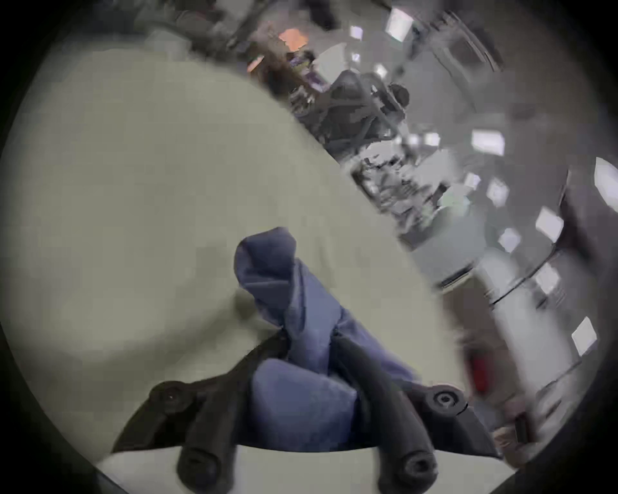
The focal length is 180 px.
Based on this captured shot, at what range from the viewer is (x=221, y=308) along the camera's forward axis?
11.6cm

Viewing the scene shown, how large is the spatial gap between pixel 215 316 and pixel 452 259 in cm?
382.1

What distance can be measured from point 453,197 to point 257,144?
13.634ft

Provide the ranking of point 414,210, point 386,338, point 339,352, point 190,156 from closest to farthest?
1. point 339,352
2. point 190,156
3. point 386,338
4. point 414,210

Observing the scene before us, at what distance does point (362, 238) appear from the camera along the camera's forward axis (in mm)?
479

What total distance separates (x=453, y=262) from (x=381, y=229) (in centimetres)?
309.4

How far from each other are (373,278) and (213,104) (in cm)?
51.0

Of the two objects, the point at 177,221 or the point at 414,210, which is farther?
the point at 414,210

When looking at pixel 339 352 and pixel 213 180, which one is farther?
pixel 213 180

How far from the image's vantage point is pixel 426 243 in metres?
2.880

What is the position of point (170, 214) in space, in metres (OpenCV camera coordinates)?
(-0.111, -0.027, 0.118)

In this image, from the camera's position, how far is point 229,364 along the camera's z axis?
0.096 metres

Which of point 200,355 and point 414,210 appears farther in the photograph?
point 414,210

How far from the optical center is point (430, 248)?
2.872m

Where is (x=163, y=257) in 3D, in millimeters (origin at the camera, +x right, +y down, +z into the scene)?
(-100, 7, 99)

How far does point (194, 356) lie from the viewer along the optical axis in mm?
84

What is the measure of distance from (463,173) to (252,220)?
685.2cm

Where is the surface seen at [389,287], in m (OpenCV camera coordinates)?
(0.199, 0.099, 0.421)

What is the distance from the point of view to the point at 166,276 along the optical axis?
0.096 m

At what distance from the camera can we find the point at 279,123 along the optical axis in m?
0.590

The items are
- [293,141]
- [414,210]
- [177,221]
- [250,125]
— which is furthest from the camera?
[414,210]

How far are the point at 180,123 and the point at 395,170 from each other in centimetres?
376.9

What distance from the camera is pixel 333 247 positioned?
0.310 metres
